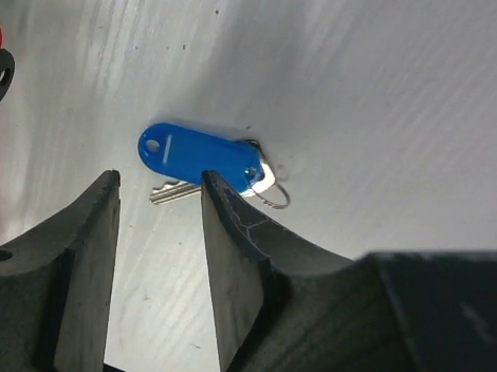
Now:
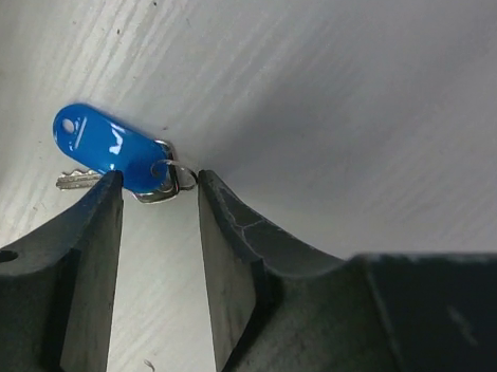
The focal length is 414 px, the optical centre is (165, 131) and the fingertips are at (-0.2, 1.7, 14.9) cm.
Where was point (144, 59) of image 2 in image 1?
[215, 68]
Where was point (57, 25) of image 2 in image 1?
[120, 54]
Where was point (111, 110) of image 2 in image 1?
[192, 122]
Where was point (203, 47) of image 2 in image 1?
[274, 43]
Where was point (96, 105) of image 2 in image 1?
[177, 120]
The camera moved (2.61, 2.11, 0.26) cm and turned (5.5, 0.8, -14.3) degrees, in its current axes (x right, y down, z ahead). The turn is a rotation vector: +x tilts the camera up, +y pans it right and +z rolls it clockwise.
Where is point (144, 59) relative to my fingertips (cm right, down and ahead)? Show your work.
Match in image 1: (215, 68)
Lens distortion: small
Corrected for the turn = (215, 68) rotated by (-5.5, -0.8, 14.3) degrees = (218, 121)
Shift in x = 218 - 144 = 74 px
Pixels from centre = 218 - 165 = 53 px
Depth = (focal length * move right - pixels from centre * move ahead) / shift = (414 * 2.61 - 53 * 0.26) / 74 = (1080.54 - 13.78) / 74 = 1066.76 / 74 = 14.4 cm
Right of the camera = (x - centre x) * depth / focal length = (144 - 165) * 14.4 / 414 = -0.7 cm
Down from the camera = (y - centre y) * depth / focal length = (59 - 131) * 14.4 / 414 = -2.5 cm
From the fingertips = (right, down, depth) - fingertips = (-0.7, -2.5, 14.4) - (-0.2, 1.7, 14.9) = (-0.5, -4.2, -0.5) cm
Between the fingers? no
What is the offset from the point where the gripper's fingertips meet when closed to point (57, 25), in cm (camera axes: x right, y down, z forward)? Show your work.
Match in image 1: (120, 54)
Lens distortion: small
Corrected for the turn = (120, 54) rotated by (-5.5, -0.8, 14.3) degrees = (130, 85)
Shift in x = 130 - 57 = 73 px
Pixels from centre = 130 - 165 = -35 px
Depth = (focal length * move right - pixels from centre * move ahead) / shift = (414 * 2.61 - (-35) * 0.26) / 73 = (1080.54 - (-9.1)) / 73 = 1089.64 / 73 = 14.9 cm
Right of the camera = (x - centre x) * depth / focal length = (57 - 165) * 14.9 / 414 = -3.9 cm
Down from the camera = (y - centre y) * depth / focal length = (25 - 131) * 14.9 / 414 = -3.8 cm
From the fingertips = (right, down, depth) - fingertips = (-3.9, -3.8, 14.9) - (-0.2, 1.7, 14.9) = (-3.7, -5.5, 0.0) cm
Between the fingers? no
